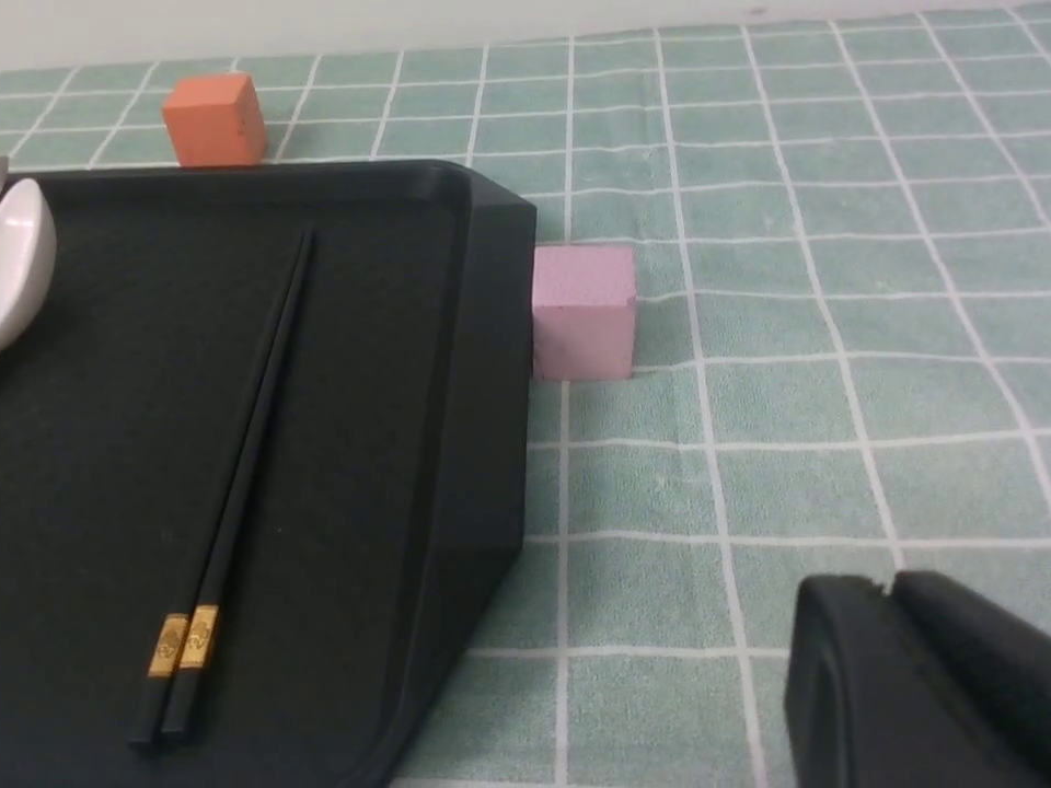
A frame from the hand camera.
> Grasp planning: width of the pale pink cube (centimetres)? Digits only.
3.4
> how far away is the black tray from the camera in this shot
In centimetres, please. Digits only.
29.5
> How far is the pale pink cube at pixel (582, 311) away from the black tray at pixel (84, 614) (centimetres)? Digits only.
18.2
